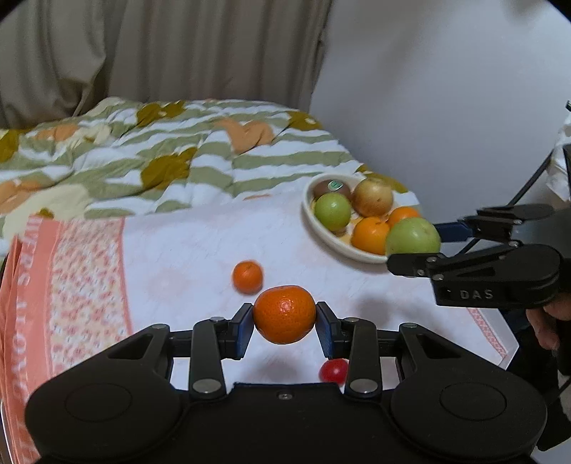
1. How much greater is the camera distance to the point at (302, 113) than to the point at (462, 361), in centimeters? Digits only.
112.2
2. Camera-to-point at (440, 288) range, in centimeters? Digits only.
14.4
3. what depth is the point at (186, 195) at
Give it in centimeters. Digits only.
59.9
